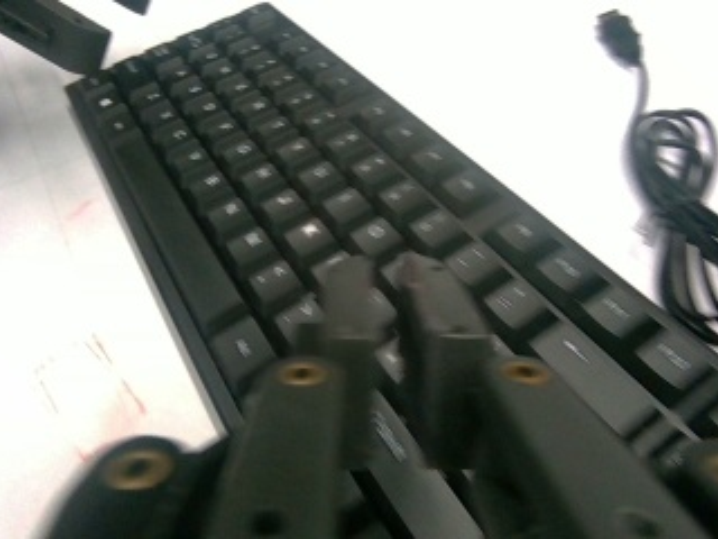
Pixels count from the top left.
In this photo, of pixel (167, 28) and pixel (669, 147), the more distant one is pixel (167, 28).
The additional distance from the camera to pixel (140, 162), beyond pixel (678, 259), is 2.8 cm.
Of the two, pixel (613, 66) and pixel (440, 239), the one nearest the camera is pixel (440, 239).
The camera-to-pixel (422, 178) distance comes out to 18.9 cm.
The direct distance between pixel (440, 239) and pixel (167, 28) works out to 25.8 cm.
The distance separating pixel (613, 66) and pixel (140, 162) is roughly 24.3 cm.
